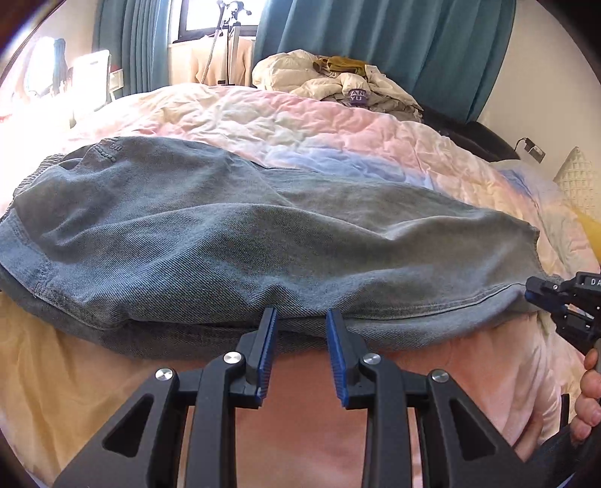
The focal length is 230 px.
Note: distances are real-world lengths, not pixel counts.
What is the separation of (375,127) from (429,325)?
19.66 inches

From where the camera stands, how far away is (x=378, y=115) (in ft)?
1.722

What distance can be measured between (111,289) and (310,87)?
1118 millimetres

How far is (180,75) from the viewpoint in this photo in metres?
1.070

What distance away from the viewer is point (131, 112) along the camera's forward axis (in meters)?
0.346

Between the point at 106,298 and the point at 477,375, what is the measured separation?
305 millimetres

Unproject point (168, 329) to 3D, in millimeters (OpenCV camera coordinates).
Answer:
(-77, 43, 116)

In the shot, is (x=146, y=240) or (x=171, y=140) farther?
(x=171, y=140)

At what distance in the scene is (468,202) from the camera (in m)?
0.390

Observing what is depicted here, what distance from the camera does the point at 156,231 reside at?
0.129 metres

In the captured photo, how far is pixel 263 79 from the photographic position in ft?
2.831

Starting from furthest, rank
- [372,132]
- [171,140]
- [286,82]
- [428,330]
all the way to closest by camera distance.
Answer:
[286,82]
[372,132]
[171,140]
[428,330]

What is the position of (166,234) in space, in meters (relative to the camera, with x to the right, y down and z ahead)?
(-0.085, -0.014, 0.129)

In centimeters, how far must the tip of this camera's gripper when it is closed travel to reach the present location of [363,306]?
4.6

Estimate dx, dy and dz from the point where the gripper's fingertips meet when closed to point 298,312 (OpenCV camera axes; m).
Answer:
(-0.001, -0.004, -0.004)

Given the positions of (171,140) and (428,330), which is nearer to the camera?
(428,330)

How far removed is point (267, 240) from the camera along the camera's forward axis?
144mm

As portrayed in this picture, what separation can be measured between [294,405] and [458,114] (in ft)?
6.872

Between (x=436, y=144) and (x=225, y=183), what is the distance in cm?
60.9

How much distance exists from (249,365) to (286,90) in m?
1.125

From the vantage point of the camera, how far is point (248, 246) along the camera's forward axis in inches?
5.34

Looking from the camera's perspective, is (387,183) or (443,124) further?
(443,124)

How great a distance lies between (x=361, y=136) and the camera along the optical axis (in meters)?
0.433

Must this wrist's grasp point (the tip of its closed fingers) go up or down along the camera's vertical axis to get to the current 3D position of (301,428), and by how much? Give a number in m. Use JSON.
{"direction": "down", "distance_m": 0.078}

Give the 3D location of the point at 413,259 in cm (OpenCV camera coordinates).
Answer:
(10.4, 0.3, 19.3)

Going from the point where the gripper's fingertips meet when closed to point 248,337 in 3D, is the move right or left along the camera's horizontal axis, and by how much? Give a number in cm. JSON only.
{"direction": "left", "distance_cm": 2.1}

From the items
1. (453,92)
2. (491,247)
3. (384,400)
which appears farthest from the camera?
(453,92)
